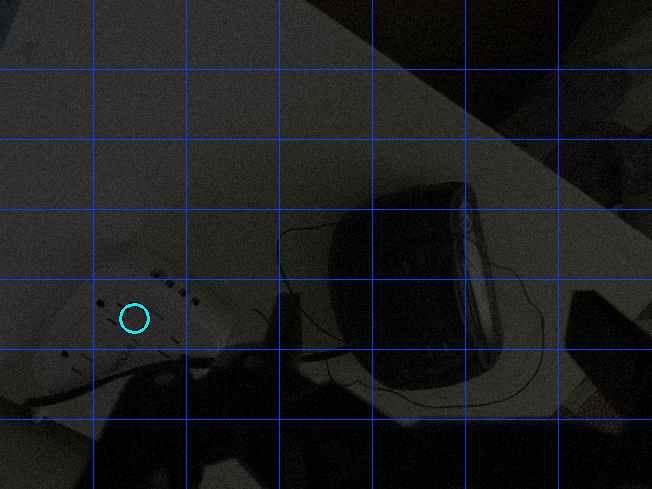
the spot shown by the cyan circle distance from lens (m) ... 0.315
